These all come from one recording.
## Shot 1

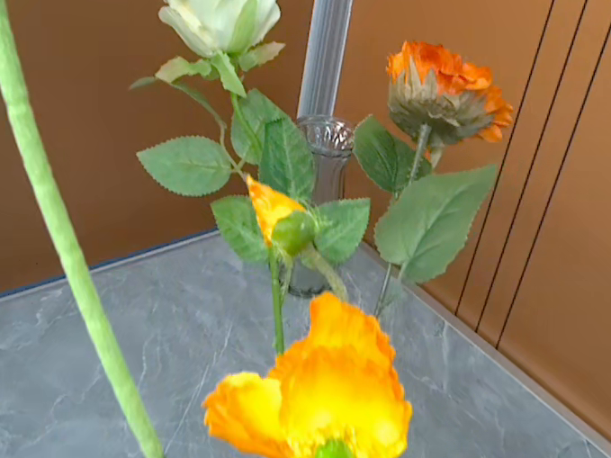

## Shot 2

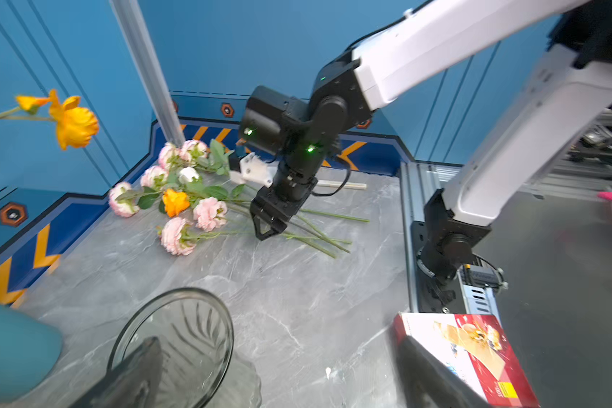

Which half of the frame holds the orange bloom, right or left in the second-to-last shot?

right

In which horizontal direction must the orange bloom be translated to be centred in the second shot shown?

right

